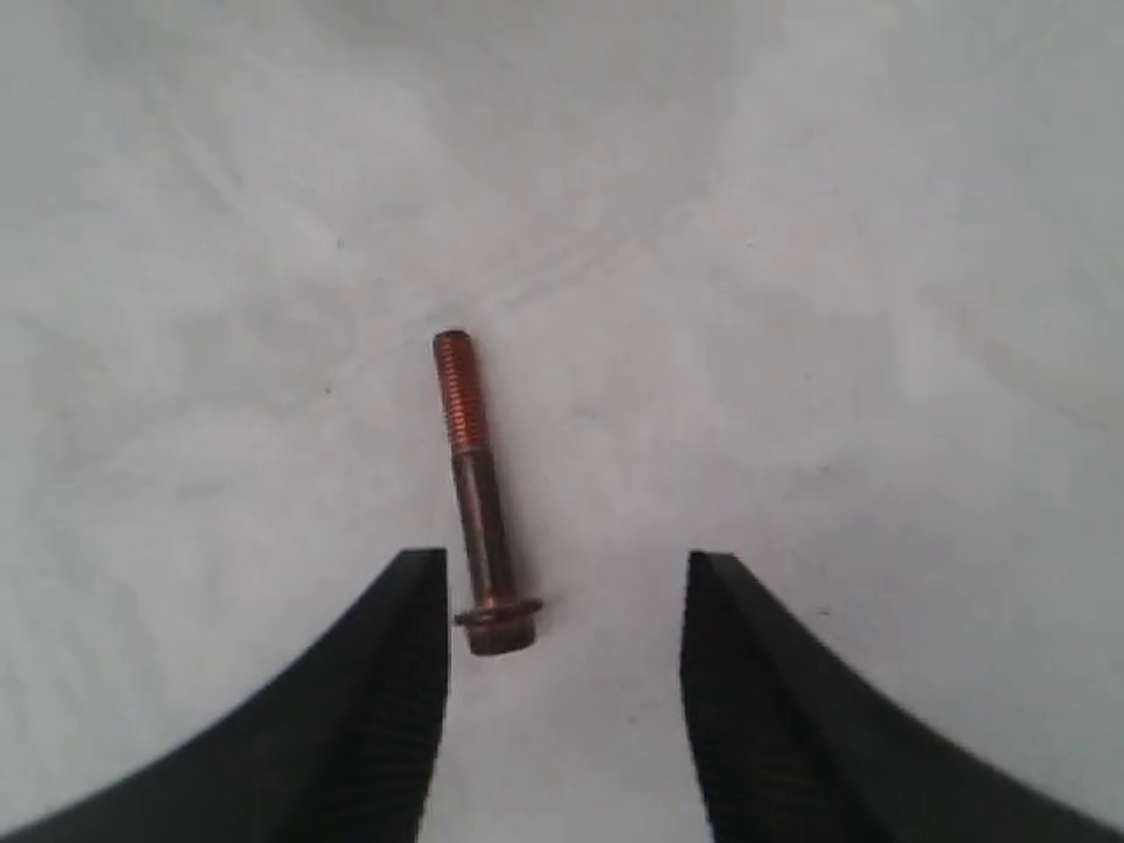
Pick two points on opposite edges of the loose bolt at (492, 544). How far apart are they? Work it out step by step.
Real size ≈ 6.7 cm
Edge pixels: (477, 353), (502, 654)
Size in the image = √((502 - 477)² + (654 - 353)²) = 302 px
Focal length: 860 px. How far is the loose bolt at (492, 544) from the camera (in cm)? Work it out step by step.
Depth = focal length × real size / size in the image = 860 × 6.7 / 302 = 19.1 cm
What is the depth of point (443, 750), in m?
0.194
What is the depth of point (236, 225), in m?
0.201
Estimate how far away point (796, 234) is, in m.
0.203
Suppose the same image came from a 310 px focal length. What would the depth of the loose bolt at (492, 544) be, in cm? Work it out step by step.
Depth = focal length × real size / size in the image = 310 × 6.7 / 302 = 6.9 cm
